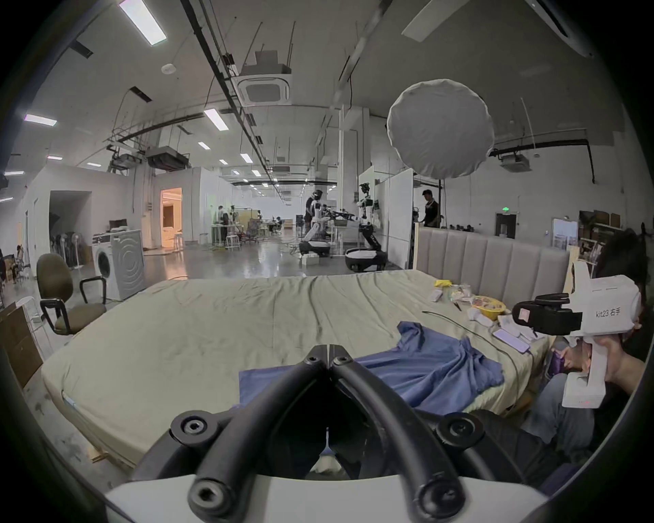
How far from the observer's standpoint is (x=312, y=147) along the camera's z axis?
687.5 cm

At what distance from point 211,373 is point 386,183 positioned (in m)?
4.247

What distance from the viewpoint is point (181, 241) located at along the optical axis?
17.993 feet

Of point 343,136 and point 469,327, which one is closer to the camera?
point 469,327

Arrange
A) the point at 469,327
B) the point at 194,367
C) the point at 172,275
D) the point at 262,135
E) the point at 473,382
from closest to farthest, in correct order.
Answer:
the point at 473,382 < the point at 194,367 < the point at 469,327 < the point at 172,275 < the point at 262,135

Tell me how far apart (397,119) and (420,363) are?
4.880 feet

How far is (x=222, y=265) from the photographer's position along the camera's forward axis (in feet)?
12.108

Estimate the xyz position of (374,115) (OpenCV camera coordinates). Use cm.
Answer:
(179.3, -555.7, 583.5)

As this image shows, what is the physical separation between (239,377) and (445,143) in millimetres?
1738

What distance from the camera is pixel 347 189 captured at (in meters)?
5.912

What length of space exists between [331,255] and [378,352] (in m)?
4.091

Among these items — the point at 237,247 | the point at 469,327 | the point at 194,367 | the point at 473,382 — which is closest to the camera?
the point at 473,382

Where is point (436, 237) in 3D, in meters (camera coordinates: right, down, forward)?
(0.756, -0.174, 1.200)

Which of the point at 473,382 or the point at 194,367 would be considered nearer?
the point at 473,382

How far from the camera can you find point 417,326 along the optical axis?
59.2 cm

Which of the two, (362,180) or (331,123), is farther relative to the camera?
(331,123)

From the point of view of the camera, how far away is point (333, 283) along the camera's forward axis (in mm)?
1152

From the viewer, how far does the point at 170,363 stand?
380mm

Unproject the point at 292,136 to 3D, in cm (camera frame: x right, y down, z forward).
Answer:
(-139.5, -502.5, 660.9)

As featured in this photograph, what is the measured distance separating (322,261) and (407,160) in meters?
2.966

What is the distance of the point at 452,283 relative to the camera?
1.067 metres

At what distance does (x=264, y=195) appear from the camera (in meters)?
6.754

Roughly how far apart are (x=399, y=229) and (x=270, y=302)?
3.043 meters
